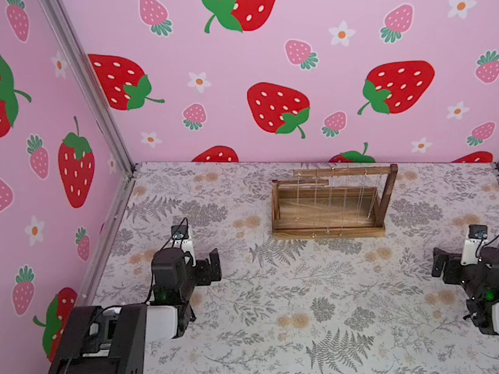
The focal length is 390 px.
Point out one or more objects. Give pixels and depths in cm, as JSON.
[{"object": "wooden jewelry display stand", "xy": [318, 203], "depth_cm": 115.4}]
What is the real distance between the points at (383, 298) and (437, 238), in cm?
24.6
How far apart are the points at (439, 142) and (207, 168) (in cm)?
72.5
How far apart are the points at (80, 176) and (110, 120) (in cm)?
19.3
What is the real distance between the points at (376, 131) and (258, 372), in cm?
73.9
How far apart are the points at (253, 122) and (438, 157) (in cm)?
59.5
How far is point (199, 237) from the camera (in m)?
1.073
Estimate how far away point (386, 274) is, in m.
0.999
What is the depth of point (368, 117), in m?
1.142
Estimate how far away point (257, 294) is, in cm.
96.5
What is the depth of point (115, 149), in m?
1.186
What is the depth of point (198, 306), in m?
0.945
